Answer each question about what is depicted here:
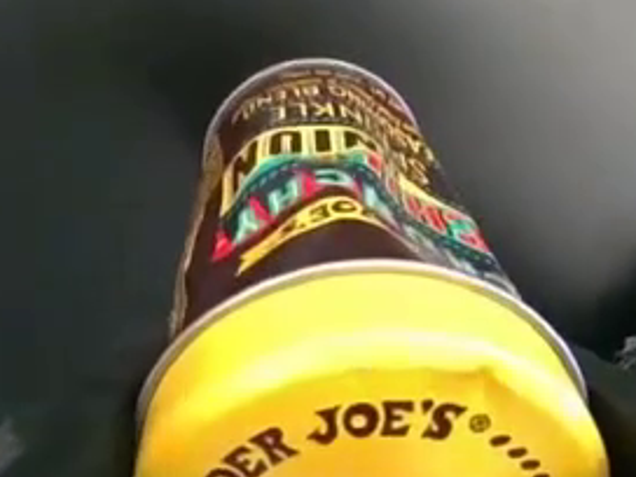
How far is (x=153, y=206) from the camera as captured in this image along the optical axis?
0.175m

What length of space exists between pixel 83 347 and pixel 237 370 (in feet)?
0.431

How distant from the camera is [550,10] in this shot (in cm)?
16.5

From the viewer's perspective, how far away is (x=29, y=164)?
6.66 inches

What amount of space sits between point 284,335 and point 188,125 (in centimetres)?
10.8

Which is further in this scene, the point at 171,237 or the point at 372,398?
the point at 171,237

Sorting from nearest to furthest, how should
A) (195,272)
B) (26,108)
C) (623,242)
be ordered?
(195,272) → (26,108) → (623,242)

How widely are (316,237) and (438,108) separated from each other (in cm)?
9.8

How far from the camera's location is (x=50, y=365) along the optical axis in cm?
19.0

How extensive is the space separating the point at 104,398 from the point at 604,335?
0.153 metres

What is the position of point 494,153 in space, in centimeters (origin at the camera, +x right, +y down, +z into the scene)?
(4.0, -2.0, 17.7)

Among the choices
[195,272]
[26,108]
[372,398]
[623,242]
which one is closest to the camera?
[372,398]

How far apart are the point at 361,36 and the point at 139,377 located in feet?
0.336

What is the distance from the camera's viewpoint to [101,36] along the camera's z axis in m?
0.159

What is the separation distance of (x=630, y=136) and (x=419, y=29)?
0.182 ft

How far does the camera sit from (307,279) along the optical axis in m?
0.074

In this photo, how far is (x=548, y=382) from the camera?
71 mm

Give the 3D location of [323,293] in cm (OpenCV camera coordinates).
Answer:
(0.0, 0.5, 7.2)

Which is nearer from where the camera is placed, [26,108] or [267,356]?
[267,356]

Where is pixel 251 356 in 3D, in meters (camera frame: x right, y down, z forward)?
(-0.006, 0.011, 0.069)

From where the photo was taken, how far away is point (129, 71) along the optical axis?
0.534 ft

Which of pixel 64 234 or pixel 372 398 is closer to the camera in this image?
pixel 372 398

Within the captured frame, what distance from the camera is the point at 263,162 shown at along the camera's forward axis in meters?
0.110
